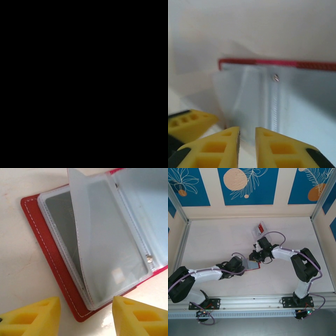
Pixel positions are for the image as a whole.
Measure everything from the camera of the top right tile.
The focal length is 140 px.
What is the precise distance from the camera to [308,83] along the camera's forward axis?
0.367 ft

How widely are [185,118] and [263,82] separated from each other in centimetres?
11.5

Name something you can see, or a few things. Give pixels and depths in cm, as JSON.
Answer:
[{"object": "raised sleeve", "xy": [240, 98], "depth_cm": 17.2}]

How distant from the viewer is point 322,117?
0.110 m

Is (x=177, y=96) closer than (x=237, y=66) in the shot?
No

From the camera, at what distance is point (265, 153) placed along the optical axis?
0.061 meters

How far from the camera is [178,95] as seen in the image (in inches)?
12.99

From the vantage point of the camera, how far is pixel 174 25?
0.826ft

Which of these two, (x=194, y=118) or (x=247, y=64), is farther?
(x=194, y=118)

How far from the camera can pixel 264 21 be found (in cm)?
12.4

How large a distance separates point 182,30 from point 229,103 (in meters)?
0.156

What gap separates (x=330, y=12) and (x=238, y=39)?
88 millimetres

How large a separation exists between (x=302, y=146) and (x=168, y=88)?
394 millimetres

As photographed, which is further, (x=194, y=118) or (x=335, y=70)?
(x=194, y=118)

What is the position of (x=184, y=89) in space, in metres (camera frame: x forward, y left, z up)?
(0.289, 0.144, -0.011)

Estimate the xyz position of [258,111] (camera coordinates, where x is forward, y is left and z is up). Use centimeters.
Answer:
(15.6, -0.7, -3.1)

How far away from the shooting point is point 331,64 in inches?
3.86

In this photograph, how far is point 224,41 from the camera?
0.167 metres
